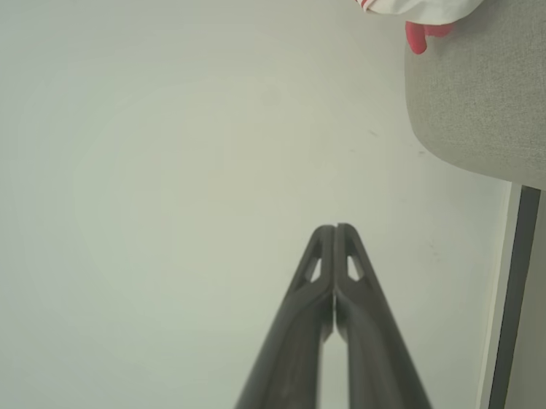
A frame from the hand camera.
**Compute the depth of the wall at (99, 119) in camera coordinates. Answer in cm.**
Around 61.7 cm.

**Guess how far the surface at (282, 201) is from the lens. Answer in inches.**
Around 25.3 in.

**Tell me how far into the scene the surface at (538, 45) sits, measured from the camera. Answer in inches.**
Around 6.5 in.

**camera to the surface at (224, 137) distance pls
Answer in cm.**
Around 61.8 cm.

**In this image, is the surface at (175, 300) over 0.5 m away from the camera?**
Yes.

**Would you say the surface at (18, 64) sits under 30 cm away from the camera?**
No.

